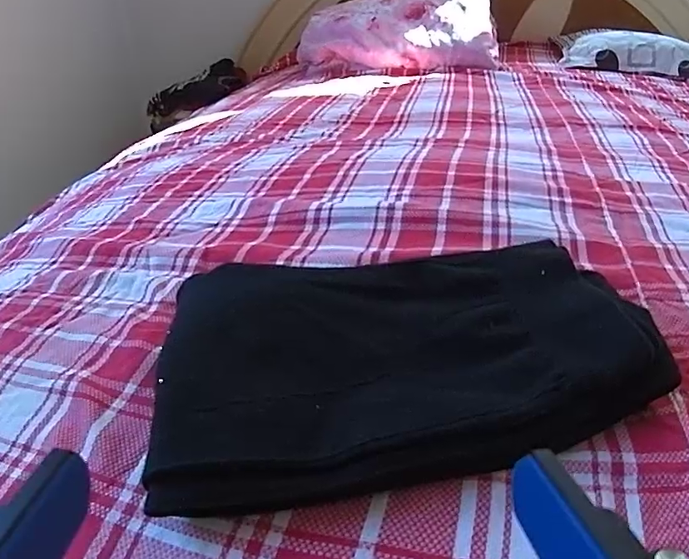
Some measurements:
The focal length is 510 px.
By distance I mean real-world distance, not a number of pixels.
distance from the spot at pixel <497, 489> to the spot at pixel <507, 406>? ~4.0 centimeters
Is the separation between the spot at pixel <613, 256> and the camera under 20 centimeters? Reply YES or NO. NO
I want to know how far the spot at pixel <522, 254> is from the spot at pixel <613, 256>. ~12.8 centimeters
Depth check: is the spot at pixel <497, 489> in front of the spot at pixel <33, 340> from the camera's point of view? Reply YES or NO. YES
I'd like the distance from the camera to the spot at pixel <426, 164>. ~58.1 centimeters
Can you tell me which is farther away, the spot at pixel <418, 203> or the spot at pixel <522, 254>? the spot at pixel <418, 203>
